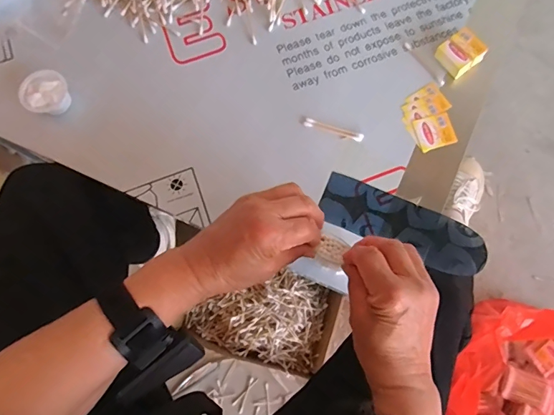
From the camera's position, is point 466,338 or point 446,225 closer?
point 446,225

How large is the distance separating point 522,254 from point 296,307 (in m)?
0.511

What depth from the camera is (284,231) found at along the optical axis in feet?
1.074

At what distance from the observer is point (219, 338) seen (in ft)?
2.769

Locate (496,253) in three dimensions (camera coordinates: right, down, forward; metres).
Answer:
(0.481, 0.101, 0.869)

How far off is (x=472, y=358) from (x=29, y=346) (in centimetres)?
65.6

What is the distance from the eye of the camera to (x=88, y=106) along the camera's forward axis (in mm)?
522

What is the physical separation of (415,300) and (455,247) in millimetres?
174

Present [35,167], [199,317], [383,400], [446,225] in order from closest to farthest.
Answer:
[383,400]
[446,225]
[35,167]
[199,317]

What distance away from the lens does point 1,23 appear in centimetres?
55.3

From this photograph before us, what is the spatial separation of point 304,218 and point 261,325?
0.519 m

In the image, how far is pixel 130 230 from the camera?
1.963 ft

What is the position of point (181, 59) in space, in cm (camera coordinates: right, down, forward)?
(-12.0, -18.7, 53.0)

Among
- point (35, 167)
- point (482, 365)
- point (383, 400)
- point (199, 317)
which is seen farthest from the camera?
point (199, 317)

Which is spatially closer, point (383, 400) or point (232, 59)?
point (383, 400)

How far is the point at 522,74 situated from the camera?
0.942 meters

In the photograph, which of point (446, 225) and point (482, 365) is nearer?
point (446, 225)

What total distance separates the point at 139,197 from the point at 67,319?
19.8 cm

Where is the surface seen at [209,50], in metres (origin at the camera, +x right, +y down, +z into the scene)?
(-0.085, -0.199, 0.528)

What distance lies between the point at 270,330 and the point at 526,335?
44.8 cm

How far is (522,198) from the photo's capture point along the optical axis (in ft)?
2.947

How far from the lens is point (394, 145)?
0.477 m

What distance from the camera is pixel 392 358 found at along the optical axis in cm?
30.3
